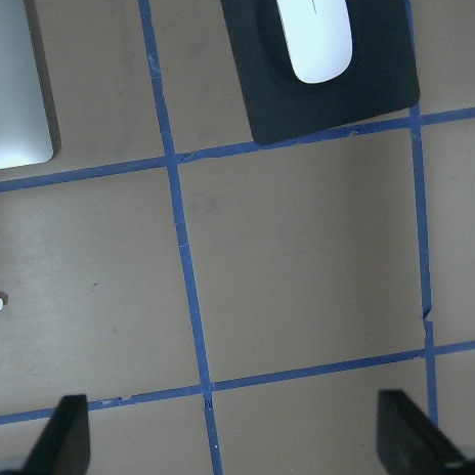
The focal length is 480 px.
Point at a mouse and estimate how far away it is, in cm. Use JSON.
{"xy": [313, 13], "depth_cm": 42.2}
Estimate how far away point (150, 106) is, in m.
0.451
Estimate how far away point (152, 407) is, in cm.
50.5
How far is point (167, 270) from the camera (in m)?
0.480
